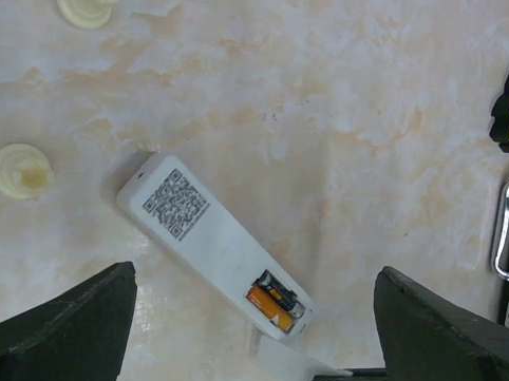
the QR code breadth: 1.0in.
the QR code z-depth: 8.9in.
